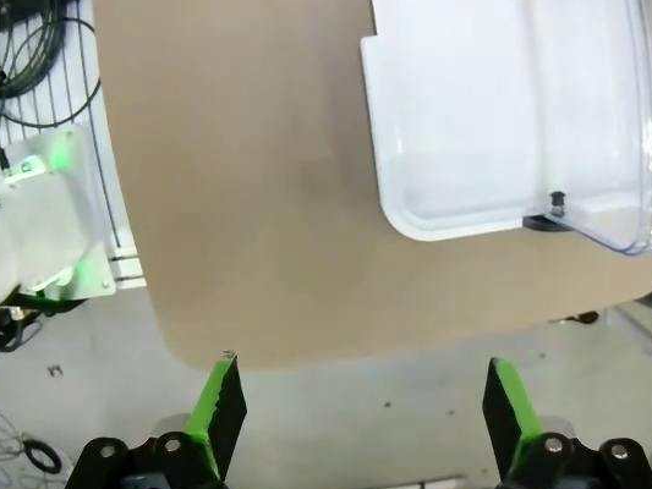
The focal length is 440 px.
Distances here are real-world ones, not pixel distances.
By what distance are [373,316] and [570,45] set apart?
1.095ft

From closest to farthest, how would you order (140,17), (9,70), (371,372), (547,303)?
(140,17)
(547,303)
(9,70)
(371,372)

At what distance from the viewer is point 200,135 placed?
1.244 feet

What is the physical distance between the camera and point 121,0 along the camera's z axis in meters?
0.338

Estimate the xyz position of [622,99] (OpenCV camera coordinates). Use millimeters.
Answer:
(301, -148, 363)

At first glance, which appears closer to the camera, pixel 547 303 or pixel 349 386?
pixel 547 303

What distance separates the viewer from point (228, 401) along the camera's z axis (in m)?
0.123

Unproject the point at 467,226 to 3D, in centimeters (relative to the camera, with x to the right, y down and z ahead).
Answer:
(12.7, -1.6, 38.1)

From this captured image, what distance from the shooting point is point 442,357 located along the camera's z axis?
4.868ft

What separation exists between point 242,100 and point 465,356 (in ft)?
4.436

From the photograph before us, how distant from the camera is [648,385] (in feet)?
5.073

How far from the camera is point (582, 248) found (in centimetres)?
41.5

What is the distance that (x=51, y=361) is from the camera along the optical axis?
149.9 centimetres

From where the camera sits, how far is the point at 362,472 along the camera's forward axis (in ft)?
5.399

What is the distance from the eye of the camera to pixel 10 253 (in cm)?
38.5

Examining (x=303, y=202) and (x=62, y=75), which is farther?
(x=62, y=75)

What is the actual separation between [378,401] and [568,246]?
1258 millimetres

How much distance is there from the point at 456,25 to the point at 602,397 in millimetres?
1821

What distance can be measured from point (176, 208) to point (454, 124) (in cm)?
26.6

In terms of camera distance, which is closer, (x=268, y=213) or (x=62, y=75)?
(x=268, y=213)

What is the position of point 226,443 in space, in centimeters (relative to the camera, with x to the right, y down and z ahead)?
(-2.9, 5.7, 11.5)

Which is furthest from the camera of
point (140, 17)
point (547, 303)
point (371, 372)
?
point (371, 372)

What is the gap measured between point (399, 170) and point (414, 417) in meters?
1.412
